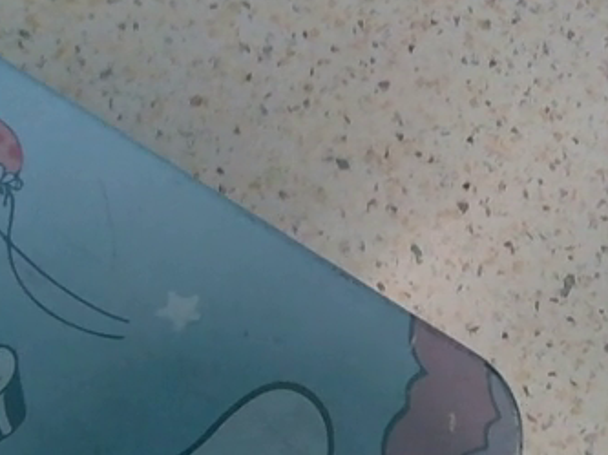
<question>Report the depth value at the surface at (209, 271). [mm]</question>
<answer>Approximately 109 mm</answer>
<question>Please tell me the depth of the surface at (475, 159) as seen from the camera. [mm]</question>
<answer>Approximately 208 mm</answer>
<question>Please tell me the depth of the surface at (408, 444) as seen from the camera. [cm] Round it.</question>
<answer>Approximately 11 cm</answer>
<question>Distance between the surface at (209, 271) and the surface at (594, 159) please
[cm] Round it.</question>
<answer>Approximately 15 cm</answer>
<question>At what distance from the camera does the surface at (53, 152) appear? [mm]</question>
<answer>Approximately 109 mm</answer>
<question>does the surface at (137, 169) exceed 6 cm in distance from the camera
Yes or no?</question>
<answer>Yes</answer>
